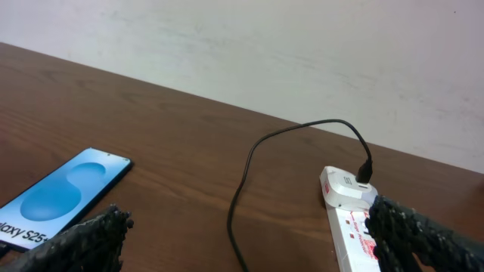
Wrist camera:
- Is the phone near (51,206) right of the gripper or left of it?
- For the phone near (51,206), it's left.
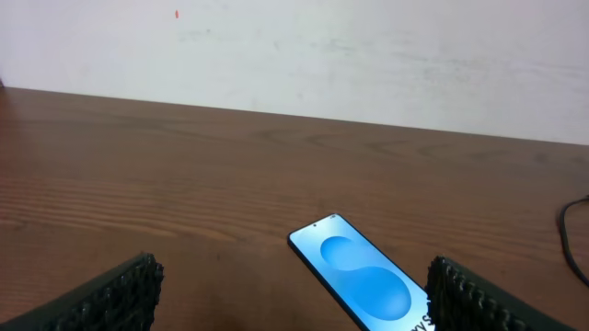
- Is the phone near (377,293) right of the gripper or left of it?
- For the phone near (377,293), it's right.
